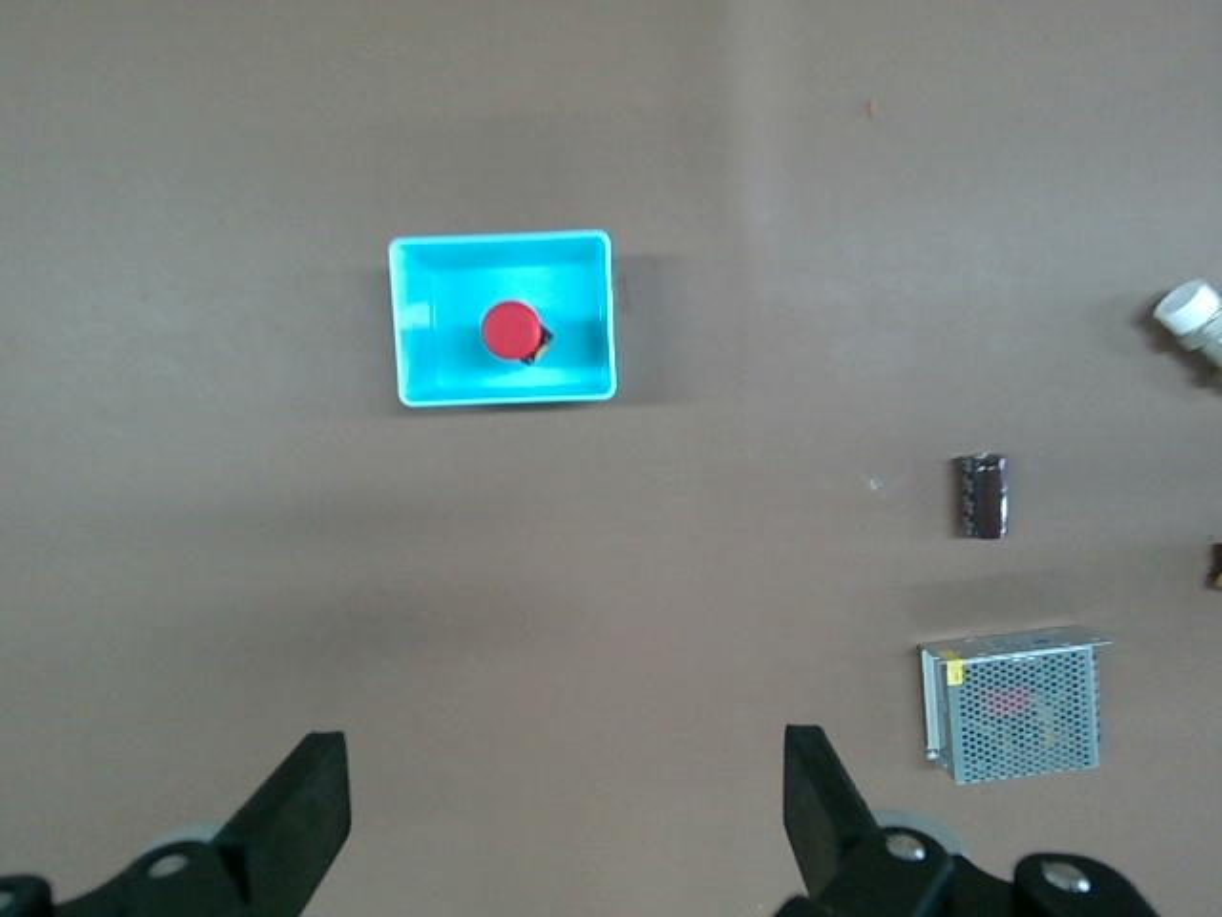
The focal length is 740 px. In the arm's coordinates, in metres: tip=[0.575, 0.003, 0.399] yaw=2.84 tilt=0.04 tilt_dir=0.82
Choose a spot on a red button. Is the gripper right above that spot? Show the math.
Red button: at (510, 329)
Where the gripper would land: (612, 484)
Offset right in the picture ≈ -0.061 m
Offset up in the picture ≈ 0.113 m
Picture right, in the arm's axes = (cos(yaw), sin(yaw)) = (cos(2.84), sin(2.84)) = (-0.955, 0.297)
Picture up, in the arm's axes = (-sin(yaw), cos(yaw)) = (-0.297, -0.955)
Move = offset right · picture right + offset up · picture up = -0.061 · (-0.955, 0.297) + 0.113 · (-0.297, -0.955) = (0.025, -0.126) m
Goal = tip + move = (0.575, 0.003) + (0.025, -0.126) = (0.600, -0.123) m
Distance to move = √(0.025² + (-0.126)²) = 0.128 m
Lined up (within 0.02 m)? 0.128 ≥ 0.02, so no
